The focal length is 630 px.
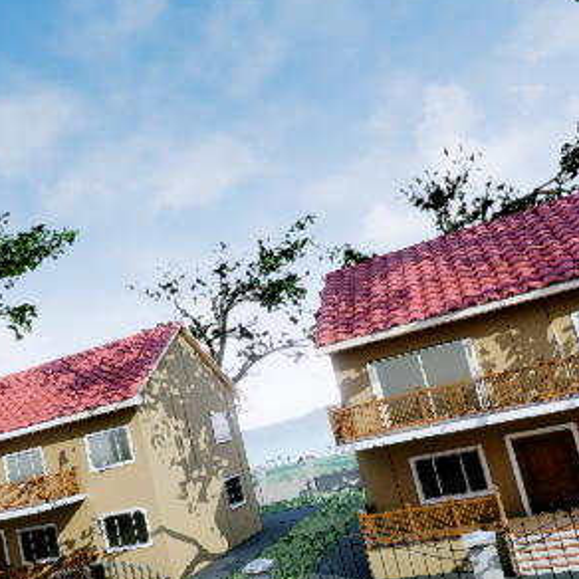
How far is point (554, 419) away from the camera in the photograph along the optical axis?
1866 centimetres

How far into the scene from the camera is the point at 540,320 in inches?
754

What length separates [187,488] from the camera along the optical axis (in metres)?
23.8

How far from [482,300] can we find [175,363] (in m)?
12.7

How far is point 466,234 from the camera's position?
2413 centimetres

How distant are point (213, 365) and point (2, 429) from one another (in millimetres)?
10481

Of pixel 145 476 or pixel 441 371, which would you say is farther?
pixel 441 371

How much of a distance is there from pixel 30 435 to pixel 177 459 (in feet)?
19.3

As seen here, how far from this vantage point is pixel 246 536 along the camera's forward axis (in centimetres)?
2797

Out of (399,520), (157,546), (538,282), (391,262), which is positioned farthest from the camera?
(391,262)

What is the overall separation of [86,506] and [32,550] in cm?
318

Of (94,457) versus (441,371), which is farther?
(441,371)

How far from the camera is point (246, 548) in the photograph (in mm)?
25495

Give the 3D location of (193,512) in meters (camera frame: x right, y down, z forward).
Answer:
(-3.78, 8.79, 23.66)

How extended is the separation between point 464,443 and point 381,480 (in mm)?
2610

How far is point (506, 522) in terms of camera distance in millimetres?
16706

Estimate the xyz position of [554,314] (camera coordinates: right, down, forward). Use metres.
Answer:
(6.97, 0.88, 19.08)

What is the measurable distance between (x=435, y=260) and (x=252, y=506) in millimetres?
14726

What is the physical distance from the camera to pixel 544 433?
18697 mm

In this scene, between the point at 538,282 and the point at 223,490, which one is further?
the point at 223,490

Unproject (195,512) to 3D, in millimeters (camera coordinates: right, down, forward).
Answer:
(-3728, 8845, 23827)

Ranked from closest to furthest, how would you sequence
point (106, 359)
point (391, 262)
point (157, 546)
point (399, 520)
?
point (399, 520), point (157, 546), point (391, 262), point (106, 359)

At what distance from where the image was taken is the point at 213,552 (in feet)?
79.6
